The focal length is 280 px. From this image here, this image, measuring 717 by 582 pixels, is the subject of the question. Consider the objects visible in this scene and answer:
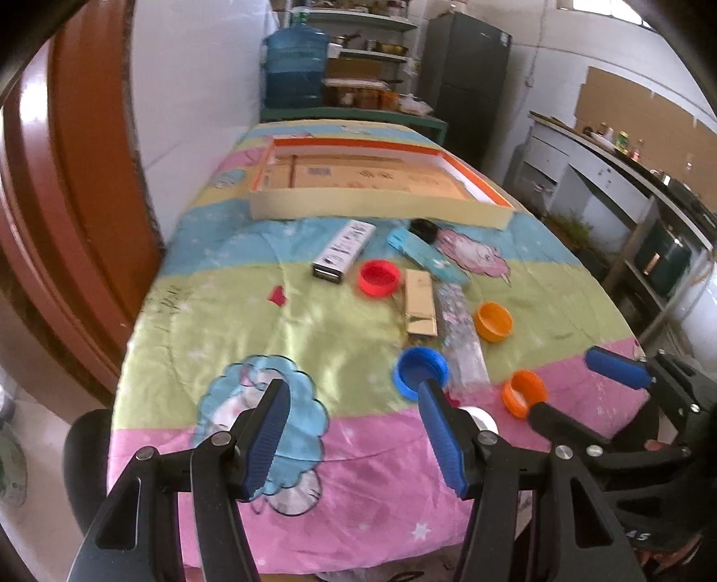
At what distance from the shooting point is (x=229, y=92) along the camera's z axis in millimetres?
379

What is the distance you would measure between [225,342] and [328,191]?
0.537 ft

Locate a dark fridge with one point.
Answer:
(466, 76)

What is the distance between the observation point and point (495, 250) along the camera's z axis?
25.9 cm

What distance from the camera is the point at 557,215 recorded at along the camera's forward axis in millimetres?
1129

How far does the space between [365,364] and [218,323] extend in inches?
3.85

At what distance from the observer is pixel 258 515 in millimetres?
94

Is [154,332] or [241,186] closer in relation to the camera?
[154,332]

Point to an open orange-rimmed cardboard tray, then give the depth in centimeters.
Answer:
(381, 211), 26.1 centimeters

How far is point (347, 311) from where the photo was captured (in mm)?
183

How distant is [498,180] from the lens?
2.02 metres

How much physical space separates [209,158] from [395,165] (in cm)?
29.6

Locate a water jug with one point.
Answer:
(294, 67)

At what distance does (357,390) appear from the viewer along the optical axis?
147 millimetres

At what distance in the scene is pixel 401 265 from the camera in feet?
0.73

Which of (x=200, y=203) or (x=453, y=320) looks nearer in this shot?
(x=453, y=320)

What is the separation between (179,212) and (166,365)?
20.2 centimetres

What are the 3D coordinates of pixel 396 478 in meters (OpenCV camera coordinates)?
(0.020, 0.081, 0.115)

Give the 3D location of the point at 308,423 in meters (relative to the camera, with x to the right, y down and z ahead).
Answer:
(-0.024, 0.057, 0.131)

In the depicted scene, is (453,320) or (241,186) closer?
(453,320)
